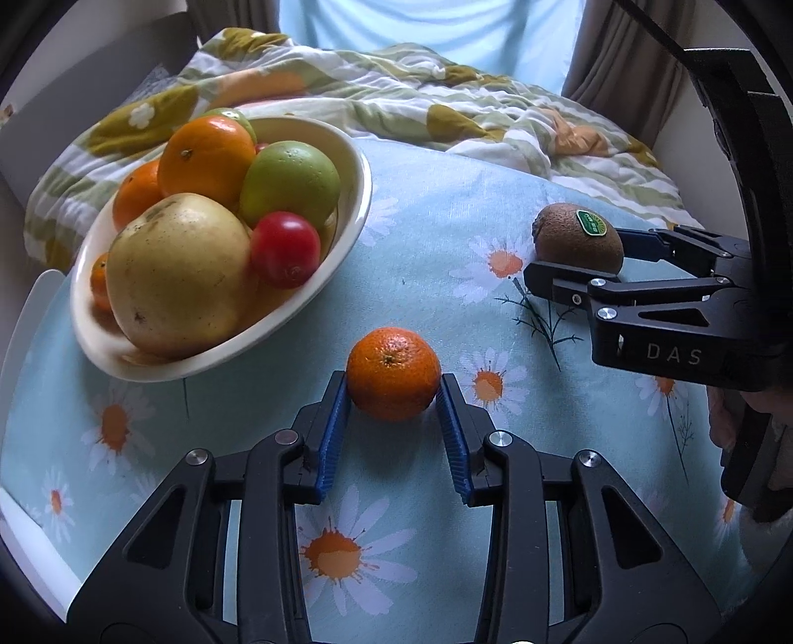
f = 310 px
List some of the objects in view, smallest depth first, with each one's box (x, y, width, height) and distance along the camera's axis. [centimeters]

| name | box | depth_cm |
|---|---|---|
| large yellow pear | [106, 193, 152, 166] | 8.7 |
| green apple | [239, 141, 101, 89] | 12.5 |
| floral bed blanket | [24, 28, 674, 243] | 57.7 |

